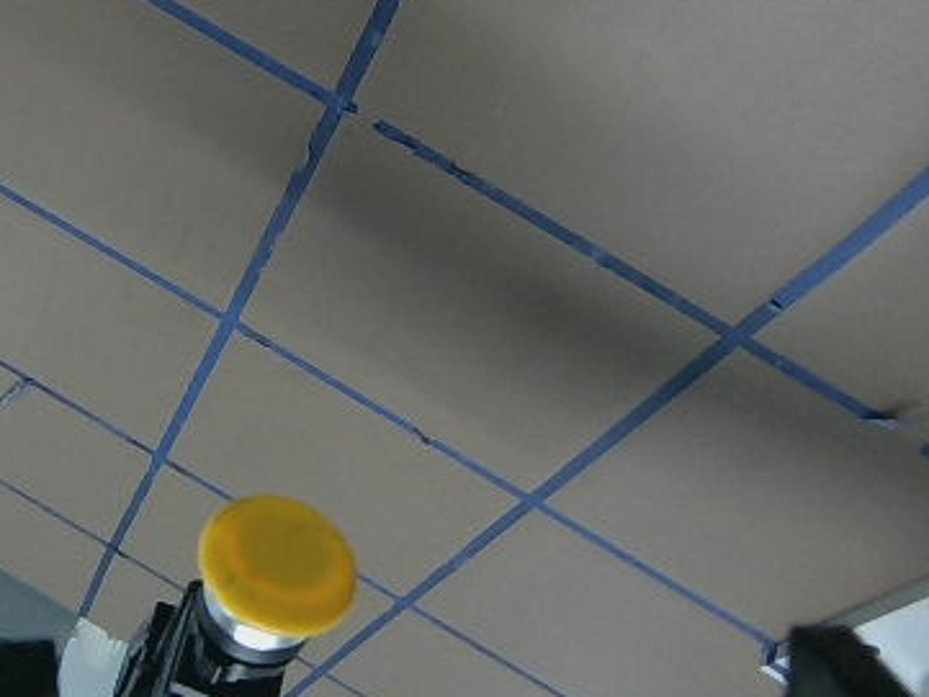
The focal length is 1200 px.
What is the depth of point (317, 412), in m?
0.85
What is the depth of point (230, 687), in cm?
37.9
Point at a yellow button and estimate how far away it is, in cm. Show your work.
Position in the image: (279, 564)
Edge pixels: (202, 567), (353, 567)
Apparent span = 353 - 202 = 151 px
Physical span ~ 4.7 cm
Depth = focal length * physical span / apparent span = 1200 * 4.7 / 151 = 37.4 cm
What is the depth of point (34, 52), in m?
0.70
